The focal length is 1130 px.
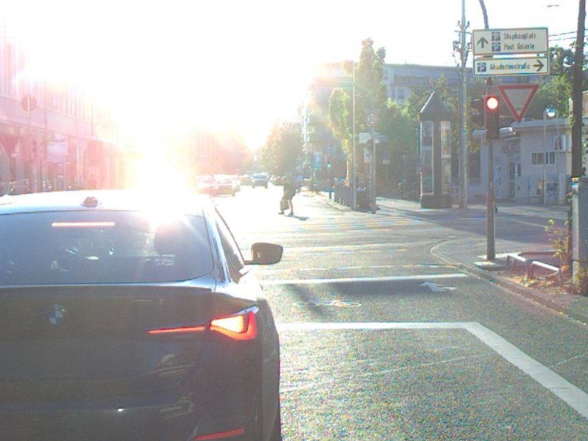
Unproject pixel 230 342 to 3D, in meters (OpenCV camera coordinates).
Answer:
(-0.25, 0.48, 4.75)

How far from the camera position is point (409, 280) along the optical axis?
17.9m

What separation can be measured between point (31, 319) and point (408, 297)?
10860mm

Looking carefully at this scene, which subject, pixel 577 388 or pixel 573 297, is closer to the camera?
pixel 577 388

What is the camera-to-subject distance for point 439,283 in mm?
17255

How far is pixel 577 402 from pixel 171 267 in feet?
13.2

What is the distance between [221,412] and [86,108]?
66.3 meters

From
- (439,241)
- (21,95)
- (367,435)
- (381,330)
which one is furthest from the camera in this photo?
(21,95)

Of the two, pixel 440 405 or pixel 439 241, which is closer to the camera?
pixel 440 405

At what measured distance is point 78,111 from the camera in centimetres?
6825

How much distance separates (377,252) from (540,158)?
3460 cm

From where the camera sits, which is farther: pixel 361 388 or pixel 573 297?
pixel 573 297

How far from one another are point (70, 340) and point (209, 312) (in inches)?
22.2

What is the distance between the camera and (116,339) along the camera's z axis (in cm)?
481

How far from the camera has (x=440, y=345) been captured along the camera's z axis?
35.0 ft

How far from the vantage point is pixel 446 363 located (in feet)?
31.6

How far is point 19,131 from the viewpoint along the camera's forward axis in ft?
161

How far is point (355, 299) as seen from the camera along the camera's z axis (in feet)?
49.5

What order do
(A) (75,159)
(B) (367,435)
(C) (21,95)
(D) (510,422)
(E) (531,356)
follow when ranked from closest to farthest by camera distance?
1. (D) (510,422)
2. (E) (531,356)
3. (B) (367,435)
4. (C) (21,95)
5. (A) (75,159)

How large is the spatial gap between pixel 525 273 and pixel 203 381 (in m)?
14.2

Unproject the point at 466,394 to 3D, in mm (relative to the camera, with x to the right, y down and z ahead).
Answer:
(1256, 1217, 8186)

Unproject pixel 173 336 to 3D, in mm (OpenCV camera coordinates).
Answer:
(-491, 458, 4811)

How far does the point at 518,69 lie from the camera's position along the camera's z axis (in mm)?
21569
